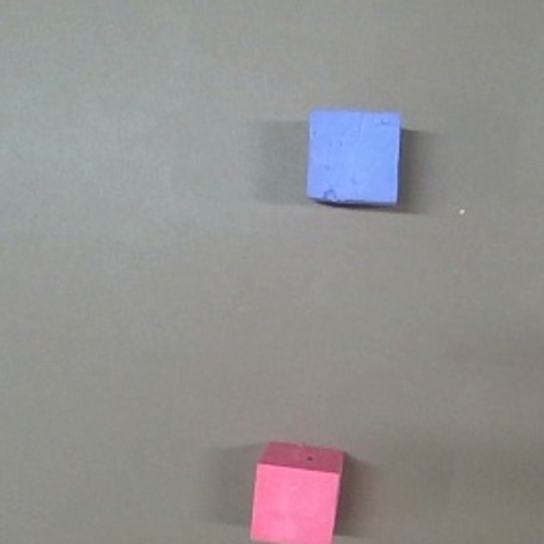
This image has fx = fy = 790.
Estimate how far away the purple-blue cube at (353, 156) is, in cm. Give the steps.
Real size ≈ 6.1 cm
Edges: (352, 202), (356, 110)
Size in the image = √((356 - 352)² + (202 - 110)²) = 92 px
Depth = focal length · real size / size in the image = 790 · 6.1 / 92 = 52.4 cm
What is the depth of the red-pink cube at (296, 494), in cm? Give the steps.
Real size ≈ 5.9 cm
Edges: (256, 489), (337, 501)
Size in the image = √((337 - 256)² + (501 - 489)²) = 82 px
Depth = focal length · real size / size in the image = 790 · 5.9 / 82 = 56.8 cm
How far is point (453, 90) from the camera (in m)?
0.583
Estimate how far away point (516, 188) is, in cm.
59.4
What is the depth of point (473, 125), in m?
0.587
